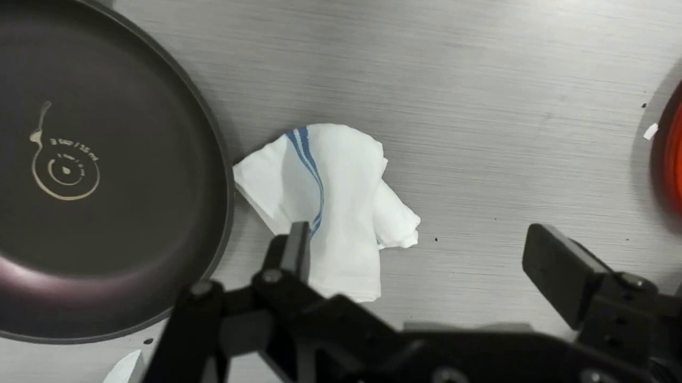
How far is the pan near (132, 213) from where the picture was taken? approximately 0.385 metres
What distance separates the counter near (481, 106) from the camera? approximately 0.384 metres
What's the z-distance of the kitchen towel near (346, 202) from the camera? approximately 0.358 metres
Is the spot at pixel (620, 313) or the spot at pixel (149, 113) the nearer one? the spot at pixel (620, 313)
